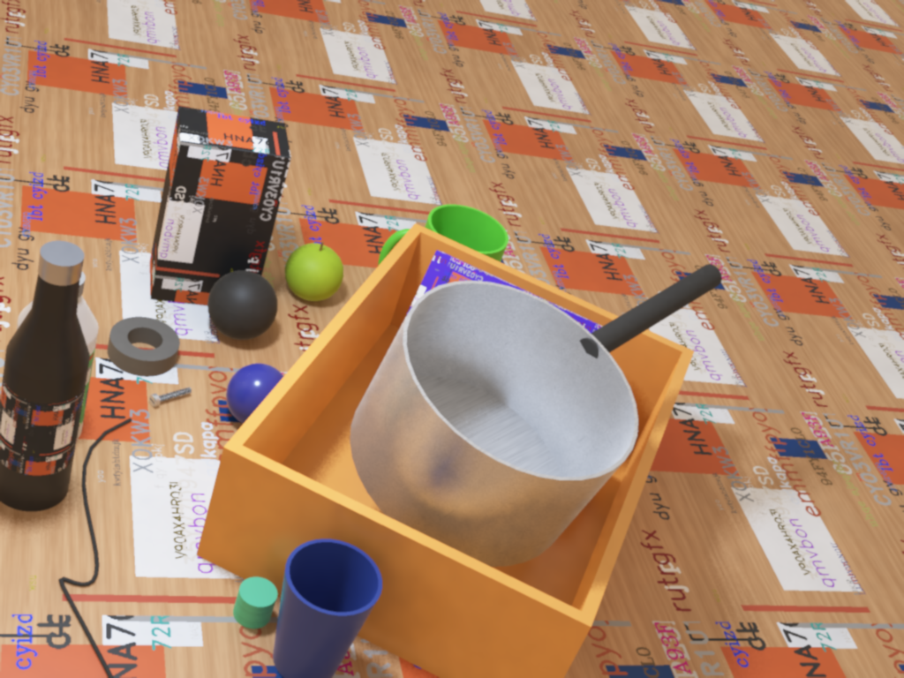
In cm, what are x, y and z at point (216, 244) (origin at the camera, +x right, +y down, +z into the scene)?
(-22.5, -9.0, 125.7)

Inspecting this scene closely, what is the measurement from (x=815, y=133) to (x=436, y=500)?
1.339 meters

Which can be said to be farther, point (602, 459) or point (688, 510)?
point (688, 510)

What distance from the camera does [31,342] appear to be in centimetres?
94.7

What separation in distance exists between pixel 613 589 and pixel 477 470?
11.02 inches

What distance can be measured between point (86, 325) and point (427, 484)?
304mm

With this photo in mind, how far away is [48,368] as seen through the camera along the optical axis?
3.125ft

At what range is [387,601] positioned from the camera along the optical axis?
1.003 meters

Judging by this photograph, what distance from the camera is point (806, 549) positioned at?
1275 mm

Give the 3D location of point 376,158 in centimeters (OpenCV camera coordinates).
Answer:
(-9.3, -22.3, 162.6)

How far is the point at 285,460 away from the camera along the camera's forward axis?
1.159 metres

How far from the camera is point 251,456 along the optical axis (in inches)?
38.60

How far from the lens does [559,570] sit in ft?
3.773

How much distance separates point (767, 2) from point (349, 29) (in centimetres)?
100.4

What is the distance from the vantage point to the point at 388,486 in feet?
3.256

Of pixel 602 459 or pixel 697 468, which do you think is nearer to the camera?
pixel 602 459

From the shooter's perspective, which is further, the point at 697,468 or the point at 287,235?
the point at 287,235
